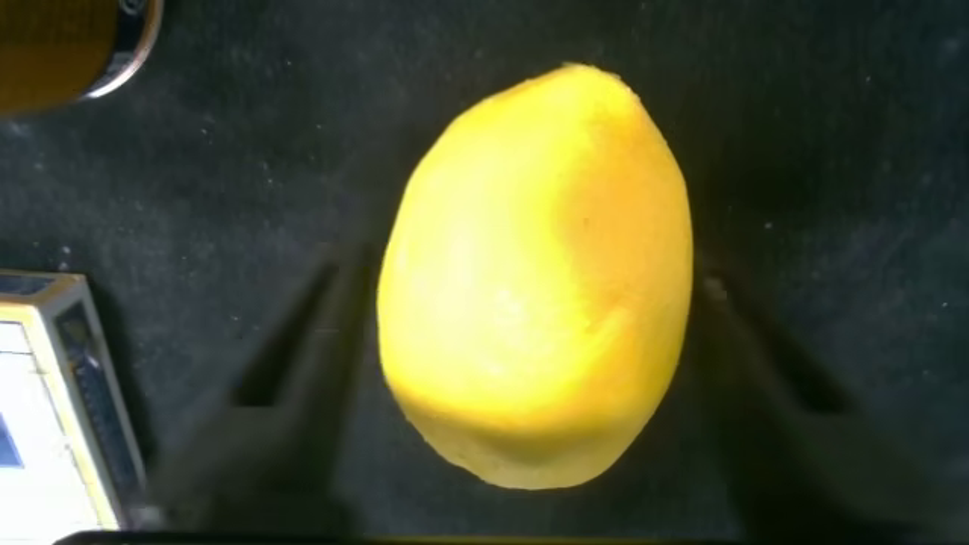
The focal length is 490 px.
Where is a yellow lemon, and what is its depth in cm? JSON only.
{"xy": [533, 292], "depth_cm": 7.7}
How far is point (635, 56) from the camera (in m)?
0.109
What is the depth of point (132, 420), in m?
0.161
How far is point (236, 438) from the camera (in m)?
0.075
